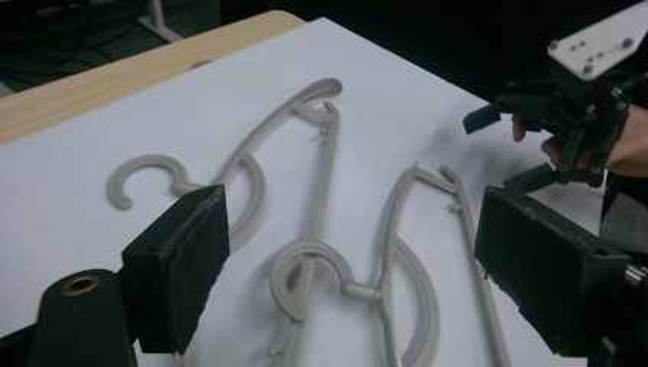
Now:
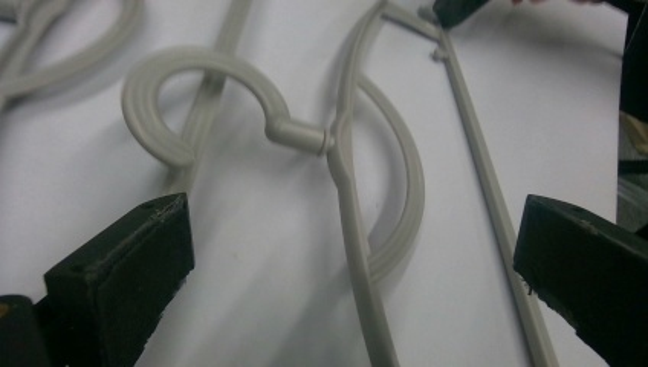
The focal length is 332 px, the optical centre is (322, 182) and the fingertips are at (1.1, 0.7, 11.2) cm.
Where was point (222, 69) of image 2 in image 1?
[316, 252]
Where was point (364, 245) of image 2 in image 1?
[399, 364]
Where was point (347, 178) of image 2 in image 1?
[389, 319]
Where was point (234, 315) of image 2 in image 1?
out of view
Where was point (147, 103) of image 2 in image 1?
[281, 281]
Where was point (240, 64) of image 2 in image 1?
[326, 248]
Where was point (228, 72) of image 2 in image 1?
[319, 254]
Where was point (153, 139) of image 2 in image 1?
[285, 305]
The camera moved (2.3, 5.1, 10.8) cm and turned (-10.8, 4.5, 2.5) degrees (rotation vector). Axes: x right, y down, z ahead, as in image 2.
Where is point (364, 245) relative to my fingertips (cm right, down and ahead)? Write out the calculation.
Same point in image 1: (399, 364)
Lens distortion: small
With the camera's turn undone = (399, 364) rotated by (10.8, -4.5, -2.5) degrees = (373, 285)
Disparity in y = 285 - 245 = 40 px
Pixels from centre = 285 - 182 = 103 px
Depth = (focal length × move down - pixels from centre × move ahead) / disparity = (332 × 5.1 - 103 × 10.8) / 40 = (1693.2 - 1112.4) / 40 = 580.8 / 40 = 14.5 cm
Right of the camera = (x - centre x) × depth / focal length = (364 - 322) × 14.5 / 332 = 1.8 cm
Down from the camera = (y - centre y) × depth / focal length = (245 - 182) × 14.5 / 332 = 2.8 cm
Offset = (right, down, depth) - fingertips = (1.8, 2.8, 14.5) - (1.1, 0.7, 11.2) = (0.7, 2.1, 3.3) cm
Would closing now pinch that exact spot? no
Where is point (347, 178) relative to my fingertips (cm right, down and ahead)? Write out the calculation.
Same point in image 1: (389, 319)
Lens distortion: small
With the camera's turn undone = (389, 319) rotated by (10.8, -4.5, -2.5) degrees = (363, 247)
Disparity in y = 247 - 178 = 69 px
Pixels from centre = 247 - 182 = 65 px
Depth = (focal length × move down - pixels from centre × move ahead) / disparity = (332 × 5.1 - 65 × 10.8) / 69 = (1693.2 - 702) / 69 = 991.2 / 69 = 14.4 cm
Right of the camera = (x - centre x) × depth / focal length = (347 - 322) × 14.4 / 332 = 1.1 cm
Down from the camera = (y - centre y) × depth / focal length = (178 - 182) × 14.4 / 332 = -0.2 cm
Offset = (right, down, depth) - fingertips = (1.1, -0.2, 14.4) - (1.1, 0.7, 11.2) = (0.0, -0.9, 3.2) cm
Would closing now pinch that exact spot? no
